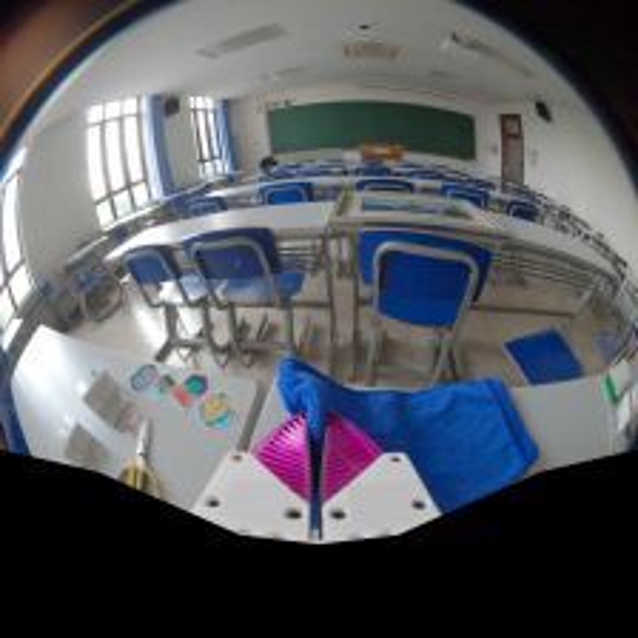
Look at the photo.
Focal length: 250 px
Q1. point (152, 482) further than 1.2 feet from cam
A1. no

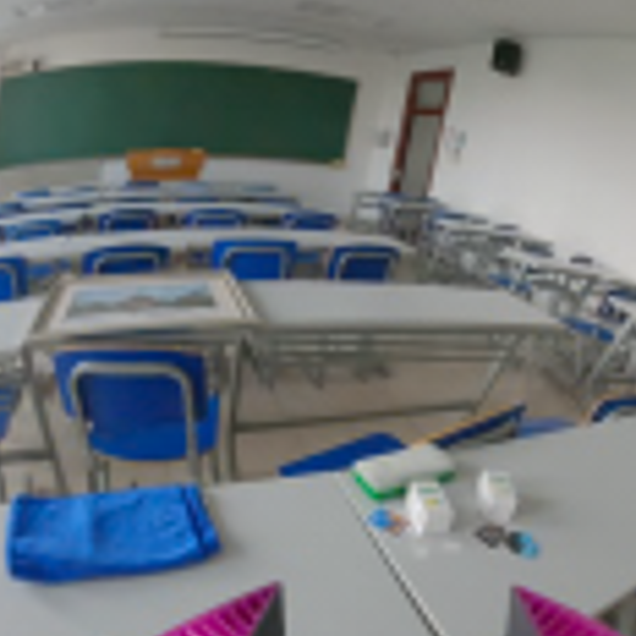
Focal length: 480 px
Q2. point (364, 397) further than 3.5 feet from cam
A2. yes

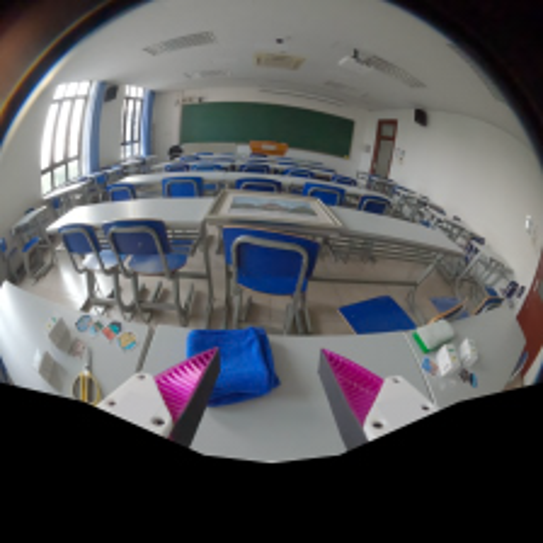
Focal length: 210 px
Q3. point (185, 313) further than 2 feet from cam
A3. yes

